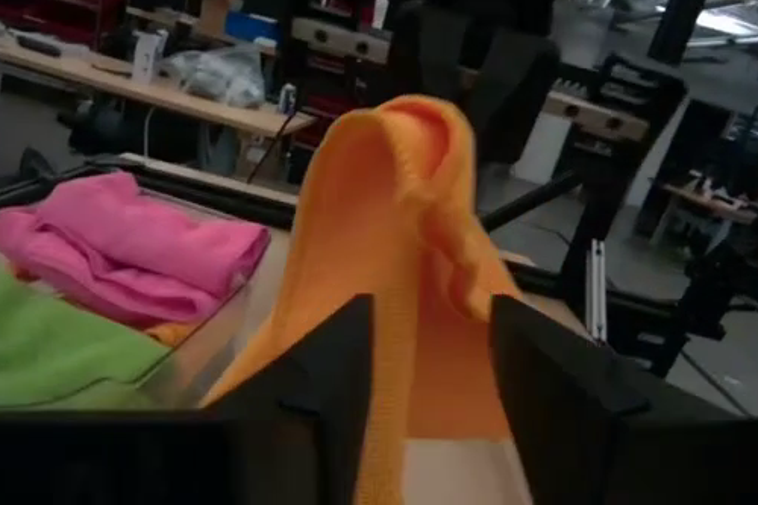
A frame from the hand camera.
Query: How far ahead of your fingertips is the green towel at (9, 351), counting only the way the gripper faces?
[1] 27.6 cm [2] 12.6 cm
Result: 2
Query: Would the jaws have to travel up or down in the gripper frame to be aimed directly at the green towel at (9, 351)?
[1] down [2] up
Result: 1
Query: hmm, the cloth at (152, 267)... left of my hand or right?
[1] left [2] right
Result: 1
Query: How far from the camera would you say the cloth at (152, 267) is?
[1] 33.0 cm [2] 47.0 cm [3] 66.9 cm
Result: 1
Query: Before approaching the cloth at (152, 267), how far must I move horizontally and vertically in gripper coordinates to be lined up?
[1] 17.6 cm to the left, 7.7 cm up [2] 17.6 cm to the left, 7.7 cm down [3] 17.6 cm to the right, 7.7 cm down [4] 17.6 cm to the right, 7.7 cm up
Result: 2
